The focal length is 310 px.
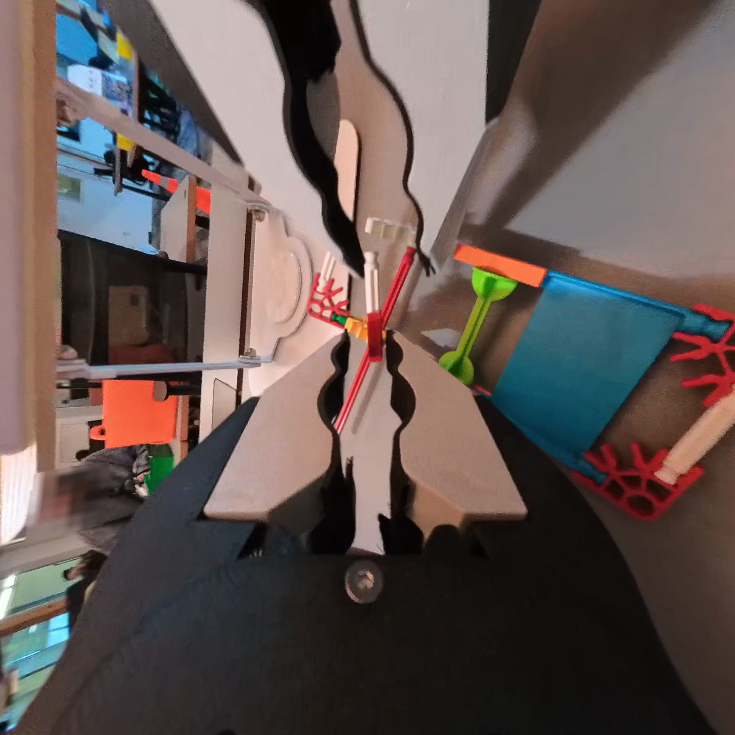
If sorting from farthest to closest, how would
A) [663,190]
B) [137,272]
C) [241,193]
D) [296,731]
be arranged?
[137,272], [241,193], [663,190], [296,731]

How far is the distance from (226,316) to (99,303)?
2.749 ft

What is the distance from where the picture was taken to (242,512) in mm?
63

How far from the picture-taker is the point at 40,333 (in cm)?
14.9

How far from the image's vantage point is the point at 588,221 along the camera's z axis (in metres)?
0.112

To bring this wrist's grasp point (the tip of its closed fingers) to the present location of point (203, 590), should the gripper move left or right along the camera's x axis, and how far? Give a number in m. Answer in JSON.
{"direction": "left", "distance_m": 0.026}

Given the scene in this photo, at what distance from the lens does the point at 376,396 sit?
0.639ft

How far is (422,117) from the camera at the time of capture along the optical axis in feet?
0.252

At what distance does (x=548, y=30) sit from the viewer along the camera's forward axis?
122 mm

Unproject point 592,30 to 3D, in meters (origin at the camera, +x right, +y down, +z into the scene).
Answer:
(0.081, -0.121, 0.111)

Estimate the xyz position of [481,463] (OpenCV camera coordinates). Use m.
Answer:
(0.027, 0.023, 0.073)

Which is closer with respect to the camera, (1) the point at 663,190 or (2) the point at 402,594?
(2) the point at 402,594

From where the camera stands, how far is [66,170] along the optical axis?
428.8 centimetres

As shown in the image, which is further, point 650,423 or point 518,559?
point 650,423

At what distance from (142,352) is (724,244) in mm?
1307

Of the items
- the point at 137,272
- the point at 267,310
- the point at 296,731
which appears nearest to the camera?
the point at 296,731

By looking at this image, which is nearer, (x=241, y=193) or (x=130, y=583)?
(x=130, y=583)

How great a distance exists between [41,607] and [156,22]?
20.598 ft

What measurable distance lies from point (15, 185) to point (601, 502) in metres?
0.268

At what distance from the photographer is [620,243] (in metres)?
0.105

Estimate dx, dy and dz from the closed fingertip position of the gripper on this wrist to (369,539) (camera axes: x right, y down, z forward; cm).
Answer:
(0.1, 12.6, 4.7)

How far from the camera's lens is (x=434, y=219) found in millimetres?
101

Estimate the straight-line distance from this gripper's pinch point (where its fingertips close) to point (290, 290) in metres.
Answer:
0.131

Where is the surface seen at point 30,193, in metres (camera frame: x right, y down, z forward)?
(-0.151, -0.078, 0.138)

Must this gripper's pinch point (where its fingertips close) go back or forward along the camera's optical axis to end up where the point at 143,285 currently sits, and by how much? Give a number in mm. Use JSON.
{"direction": "forward", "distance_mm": 925}

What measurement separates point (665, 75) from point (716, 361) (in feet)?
0.295

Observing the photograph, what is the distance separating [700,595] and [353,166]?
0.256 metres
